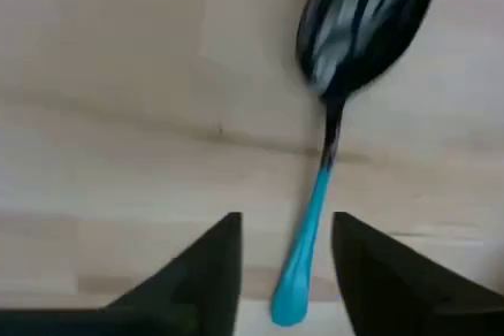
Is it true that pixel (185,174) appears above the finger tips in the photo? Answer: yes
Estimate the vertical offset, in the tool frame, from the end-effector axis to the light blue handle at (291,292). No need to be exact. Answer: down by 6 cm
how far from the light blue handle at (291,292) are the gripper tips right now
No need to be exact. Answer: approximately 7 cm
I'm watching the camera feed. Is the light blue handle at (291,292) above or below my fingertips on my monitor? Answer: below
